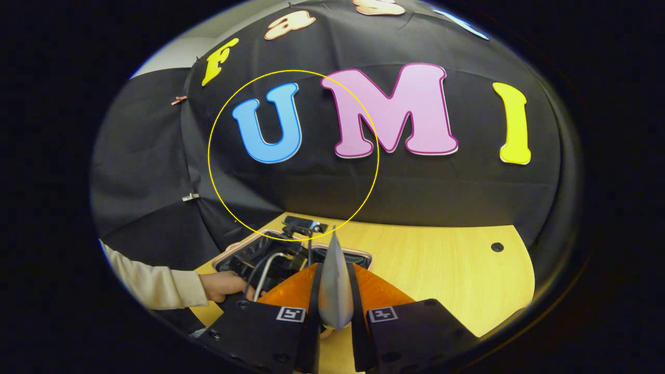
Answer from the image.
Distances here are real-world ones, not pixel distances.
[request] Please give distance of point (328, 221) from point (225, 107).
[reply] 765 millimetres
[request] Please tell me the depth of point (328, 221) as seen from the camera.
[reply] 732 millimetres
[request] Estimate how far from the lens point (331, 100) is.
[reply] 414 millimetres
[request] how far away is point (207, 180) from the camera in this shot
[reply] 685 millimetres
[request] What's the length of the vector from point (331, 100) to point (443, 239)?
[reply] 615 millimetres
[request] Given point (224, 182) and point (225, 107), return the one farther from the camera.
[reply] point (224, 182)
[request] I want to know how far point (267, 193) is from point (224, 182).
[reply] 247 millimetres
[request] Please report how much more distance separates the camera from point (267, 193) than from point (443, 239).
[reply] 297 millimetres
